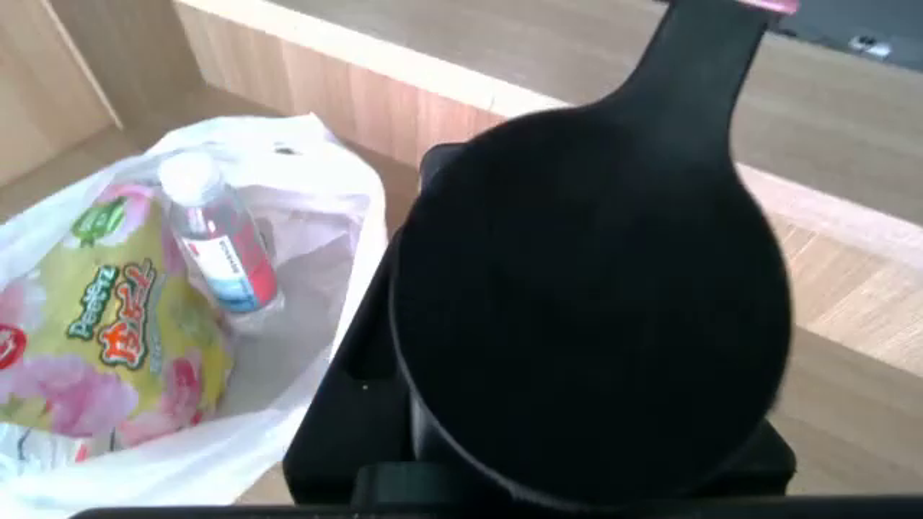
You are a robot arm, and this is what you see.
If the camera pans left, does the bag at (x=238, y=438) leave the frame later or earlier than whatever is at the centre right now?
Answer:
Later.
Which side of the image centre has room free of the bag at (x=238, y=438), right or left?
Answer:
Right.
If the camera had to face away from the bottle at (x=217, y=231), which way would it rotate, left or right?
Answer:
Right.
